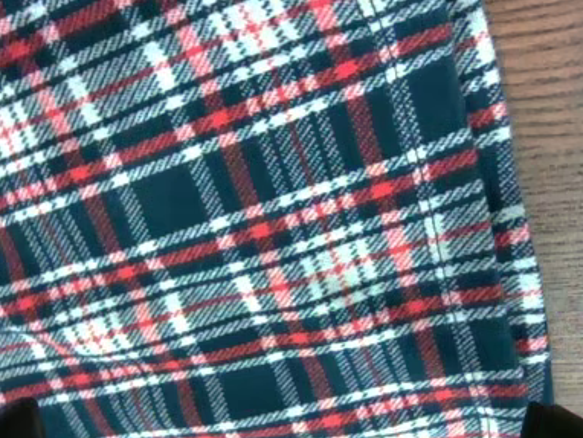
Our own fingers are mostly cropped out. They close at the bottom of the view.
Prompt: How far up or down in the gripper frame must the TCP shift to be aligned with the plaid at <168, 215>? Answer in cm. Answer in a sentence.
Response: The gripper-frame vertical offset from the gripper line to the plaid at <168, 215> comes out to 1.4cm up.

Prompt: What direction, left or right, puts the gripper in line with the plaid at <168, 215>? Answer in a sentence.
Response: From the hand's current position, the plaid at <168, 215> is to the left.

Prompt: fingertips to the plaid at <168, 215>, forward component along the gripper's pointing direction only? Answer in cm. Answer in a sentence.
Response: Along where the gripper points, the separation between its tips and the plaid at <168, 215> is 7.4cm.

